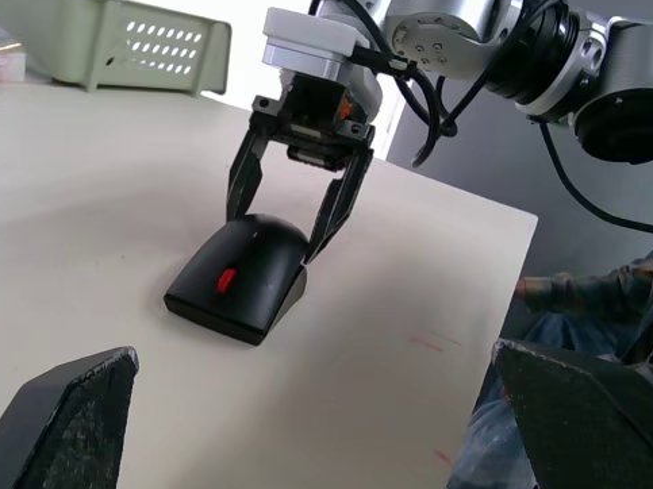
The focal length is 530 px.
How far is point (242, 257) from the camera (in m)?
0.285
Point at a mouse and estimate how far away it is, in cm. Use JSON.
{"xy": [237, 287], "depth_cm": 27.0}
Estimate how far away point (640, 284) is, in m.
1.059
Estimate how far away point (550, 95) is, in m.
0.339
